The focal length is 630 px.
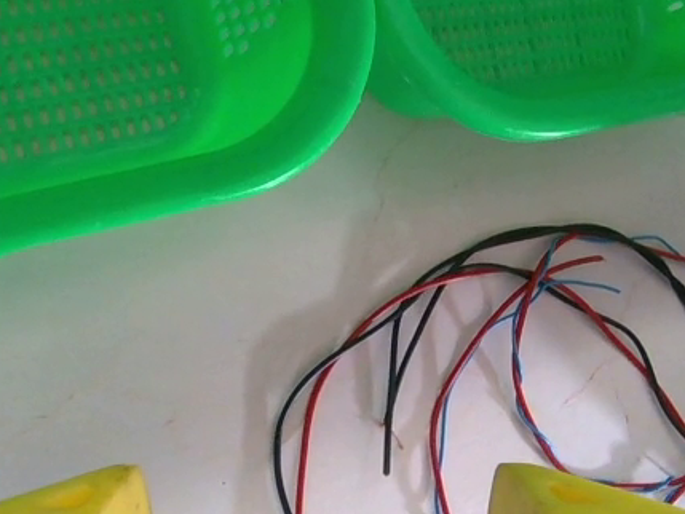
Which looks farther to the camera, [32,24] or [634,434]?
[634,434]

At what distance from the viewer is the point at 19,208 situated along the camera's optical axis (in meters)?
0.169

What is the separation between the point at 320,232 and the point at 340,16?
11.4 centimetres

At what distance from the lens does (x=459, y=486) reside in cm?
31.6

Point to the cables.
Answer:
[623,339]

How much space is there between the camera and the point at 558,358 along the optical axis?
0.345 meters

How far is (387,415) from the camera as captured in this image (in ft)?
0.989

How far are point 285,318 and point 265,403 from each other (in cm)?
3.9

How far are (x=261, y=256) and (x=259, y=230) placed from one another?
0.012 meters

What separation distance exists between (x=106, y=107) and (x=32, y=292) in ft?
0.277

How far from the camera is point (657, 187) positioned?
38.2 cm

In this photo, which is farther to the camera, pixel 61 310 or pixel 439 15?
pixel 439 15

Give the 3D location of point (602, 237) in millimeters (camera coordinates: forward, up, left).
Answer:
(360, 11, -146)

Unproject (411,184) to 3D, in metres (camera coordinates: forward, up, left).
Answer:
(0.321, 0.037, -0.034)

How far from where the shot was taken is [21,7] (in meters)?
0.256

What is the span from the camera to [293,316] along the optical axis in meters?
0.292

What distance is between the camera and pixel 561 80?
14.21 inches

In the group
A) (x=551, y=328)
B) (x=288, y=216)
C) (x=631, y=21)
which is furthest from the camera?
(x=631, y=21)
